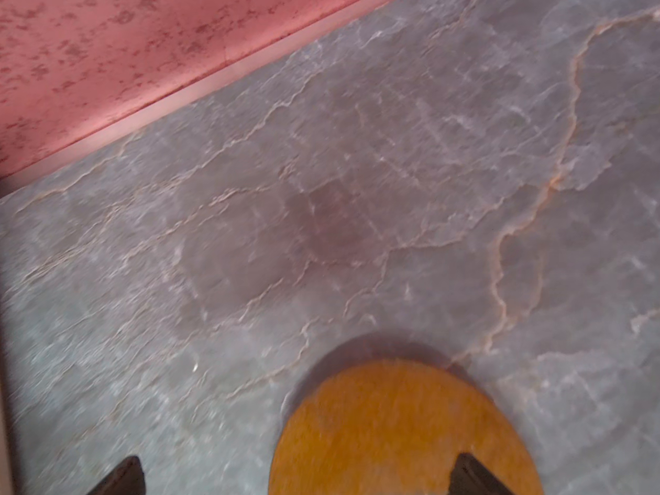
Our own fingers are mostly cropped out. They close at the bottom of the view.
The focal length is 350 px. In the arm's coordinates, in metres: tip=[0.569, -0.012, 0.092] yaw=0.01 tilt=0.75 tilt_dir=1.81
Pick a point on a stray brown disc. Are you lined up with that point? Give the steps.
Stray brown disc: pixel (373, 442)
Spot straight below the gripper: (319, 439)
Offset right in the image ≈ 0.023 m
Offset up in the image ≈ 0.000 m
Image right, in the arm's axes = (cos(yaw), sin(yaw)) = (cos(0.01), sin(0.01)) = (1.000, 0.010)
Image up, in the arm's axes = (-sin(yaw), cos(yaw)) = (-0.010, 1.000)
Move = offset right * image right + offset up * image up = 0.023 * (1.000, 0.010) + 0.000 * (-0.010, 1.000) = (0.023, 0.000) m
New position = tip + move = (0.569, -0.012) + (0.023, 0.000) = (0.592, -0.012) m
Distance to move = sqrt(0.023^2 + 0.000^2) = 0.023 m
Lined up (within 0.02 m)? 0.023 >= 0.02, so no
